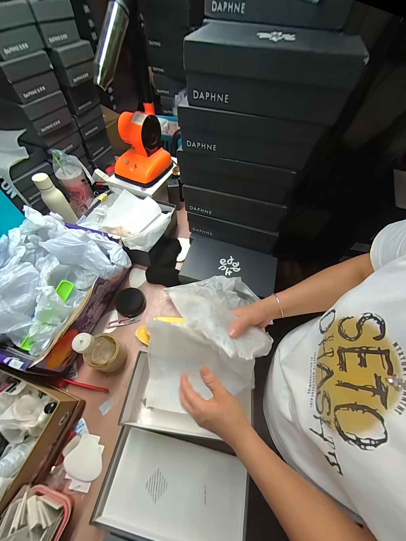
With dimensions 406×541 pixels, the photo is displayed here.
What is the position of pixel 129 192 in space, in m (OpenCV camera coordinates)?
(-0.293, -0.311, 0.808)

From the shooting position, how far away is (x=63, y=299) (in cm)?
51.9

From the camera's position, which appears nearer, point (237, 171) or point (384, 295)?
point (384, 295)

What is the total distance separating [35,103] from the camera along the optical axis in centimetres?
64.1

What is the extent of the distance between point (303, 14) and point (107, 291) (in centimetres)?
77.3

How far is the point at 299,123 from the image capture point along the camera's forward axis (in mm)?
388

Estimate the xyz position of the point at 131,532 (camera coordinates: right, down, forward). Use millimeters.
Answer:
(-140, 516, 397)

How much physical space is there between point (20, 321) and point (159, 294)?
363 mm

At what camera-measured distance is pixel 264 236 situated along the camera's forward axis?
0.627 meters

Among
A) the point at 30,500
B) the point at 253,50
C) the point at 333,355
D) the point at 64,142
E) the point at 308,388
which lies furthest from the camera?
the point at 64,142

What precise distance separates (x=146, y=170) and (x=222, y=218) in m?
0.416

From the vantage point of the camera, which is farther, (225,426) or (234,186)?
(234,186)

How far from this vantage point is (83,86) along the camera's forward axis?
0.746 m

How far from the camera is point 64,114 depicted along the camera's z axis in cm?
74.2

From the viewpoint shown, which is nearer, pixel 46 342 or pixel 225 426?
pixel 225 426

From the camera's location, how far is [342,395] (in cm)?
22.4

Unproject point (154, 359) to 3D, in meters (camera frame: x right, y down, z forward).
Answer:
(-0.121, 0.224, 0.505)

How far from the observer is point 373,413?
0.192m

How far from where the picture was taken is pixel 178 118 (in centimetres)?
43.8

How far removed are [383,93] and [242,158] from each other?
0.608 meters

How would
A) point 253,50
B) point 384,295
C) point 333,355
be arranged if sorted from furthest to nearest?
point 253,50
point 333,355
point 384,295

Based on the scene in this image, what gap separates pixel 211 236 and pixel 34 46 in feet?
2.502

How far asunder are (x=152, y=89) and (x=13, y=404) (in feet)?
4.778
